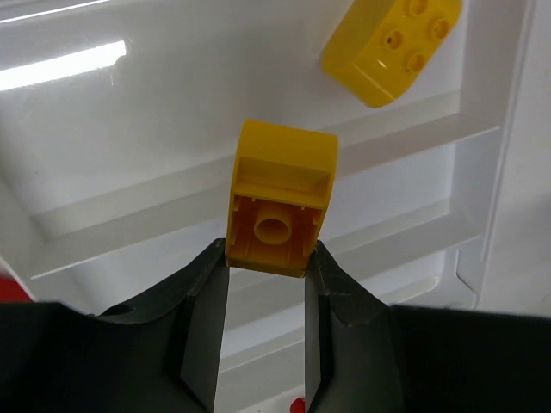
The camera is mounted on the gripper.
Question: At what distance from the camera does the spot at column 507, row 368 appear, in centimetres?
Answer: 3.0 centimetres.

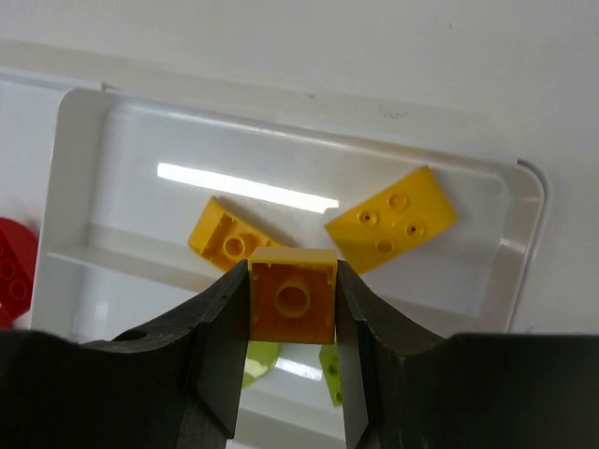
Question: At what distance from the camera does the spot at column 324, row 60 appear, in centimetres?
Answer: 22.0 centimetres.

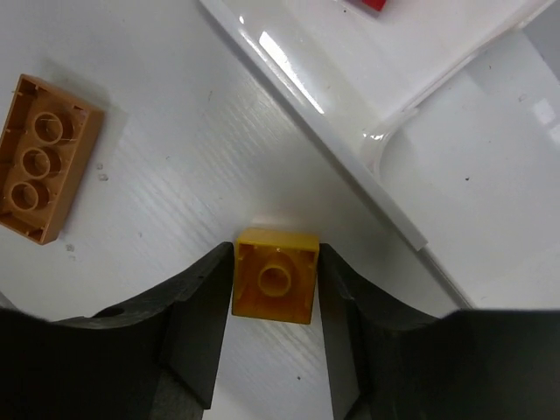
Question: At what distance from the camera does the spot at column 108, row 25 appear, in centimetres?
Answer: 14.0 centimetres.

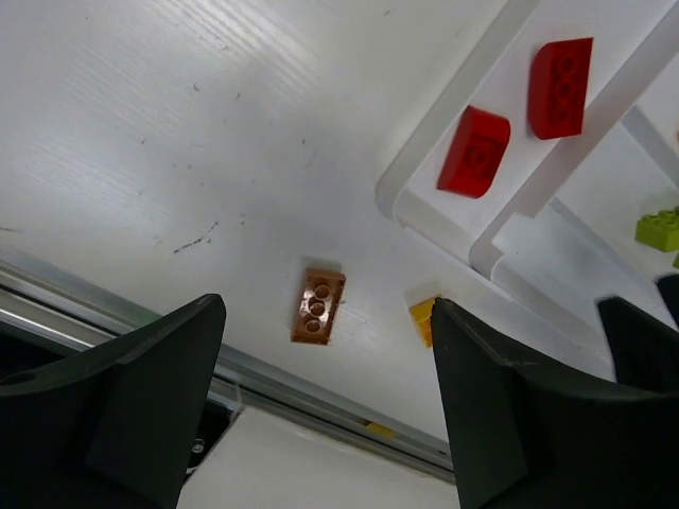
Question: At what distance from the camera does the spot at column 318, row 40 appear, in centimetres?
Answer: 26.5 centimetres.

